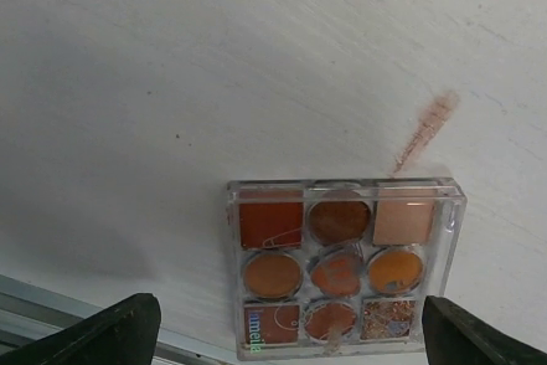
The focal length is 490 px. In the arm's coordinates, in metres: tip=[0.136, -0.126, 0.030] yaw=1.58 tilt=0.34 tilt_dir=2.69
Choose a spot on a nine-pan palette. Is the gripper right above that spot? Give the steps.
Nine-pan palette: pixel (340, 267)
Spot straight below the gripper: (284, 281)
Error right in the picture ≈ 0.018 m
Error up in the picture ≈ 0.003 m
Picture right, in the arm's axes = (cos(yaw), sin(yaw)) = (cos(1.58), sin(1.58)) = (-0.009, 1.000)
Picture up, in the arm's axes = (-sin(yaw), cos(yaw)) = (-1.000, -0.009)
Move = error right * picture right + error up * picture up = 0.018 * (-0.009, 1.000) + 0.003 * (-1.000, -0.009) = (-0.003, 0.018) m
Goal = tip + move = (0.136, -0.126) + (-0.003, 0.018) = (0.133, -0.108) m
Length of the move = sqrt((-0.003)^2 + 0.018^2) = 0.018 m
Lined up (within 0.02 m)? 0.018 < 0.02, so yes
